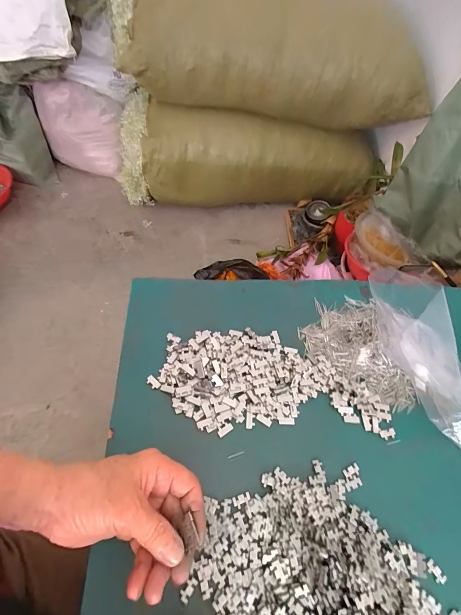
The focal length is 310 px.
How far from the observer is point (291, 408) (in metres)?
0.356

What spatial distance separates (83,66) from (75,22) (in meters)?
0.138

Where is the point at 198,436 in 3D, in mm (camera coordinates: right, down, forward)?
(-35, 140, 338)

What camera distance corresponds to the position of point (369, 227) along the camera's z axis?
99.3cm

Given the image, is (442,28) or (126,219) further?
(126,219)

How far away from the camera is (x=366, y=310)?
43.3cm

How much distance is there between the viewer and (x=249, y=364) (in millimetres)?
381

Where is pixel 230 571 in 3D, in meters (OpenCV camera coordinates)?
(0.000, 0.234, 0.276)

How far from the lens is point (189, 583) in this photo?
0.891 feet

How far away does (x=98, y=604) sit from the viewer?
11.00 inches

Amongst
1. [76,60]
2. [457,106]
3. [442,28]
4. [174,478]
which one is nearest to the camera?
[174,478]

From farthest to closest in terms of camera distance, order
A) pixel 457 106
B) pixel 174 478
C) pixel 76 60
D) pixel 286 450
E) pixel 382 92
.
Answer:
pixel 76 60
pixel 382 92
pixel 457 106
pixel 286 450
pixel 174 478

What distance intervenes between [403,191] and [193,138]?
0.792 metres

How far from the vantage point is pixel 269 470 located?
32.3 cm

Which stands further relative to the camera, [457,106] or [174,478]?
[457,106]

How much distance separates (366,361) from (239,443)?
0.604 feet

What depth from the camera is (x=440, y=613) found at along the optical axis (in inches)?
10.71

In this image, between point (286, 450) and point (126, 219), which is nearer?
point (286, 450)

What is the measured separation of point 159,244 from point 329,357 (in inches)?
50.99

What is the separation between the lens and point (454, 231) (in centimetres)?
84.8

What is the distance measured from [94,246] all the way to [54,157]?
74.9cm

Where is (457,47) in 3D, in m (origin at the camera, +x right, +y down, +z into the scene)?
(0.622, -0.713, 0.855)

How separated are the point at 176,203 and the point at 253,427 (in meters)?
1.333
